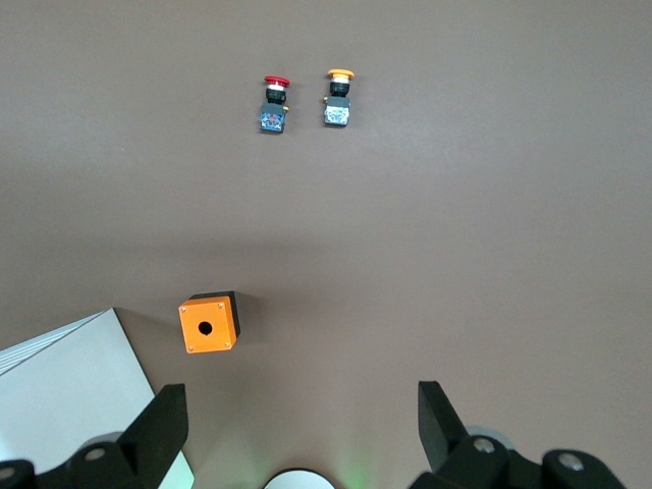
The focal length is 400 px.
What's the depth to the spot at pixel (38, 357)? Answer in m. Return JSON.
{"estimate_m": 0.481}
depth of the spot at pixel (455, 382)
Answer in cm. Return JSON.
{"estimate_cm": 68.2}
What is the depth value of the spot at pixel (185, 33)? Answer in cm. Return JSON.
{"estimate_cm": 59.1}
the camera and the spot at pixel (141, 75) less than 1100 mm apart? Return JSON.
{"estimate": true}
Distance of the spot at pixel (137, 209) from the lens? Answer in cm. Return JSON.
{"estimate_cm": 63.8}
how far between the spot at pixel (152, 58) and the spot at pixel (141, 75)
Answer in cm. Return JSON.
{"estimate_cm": 3.2}
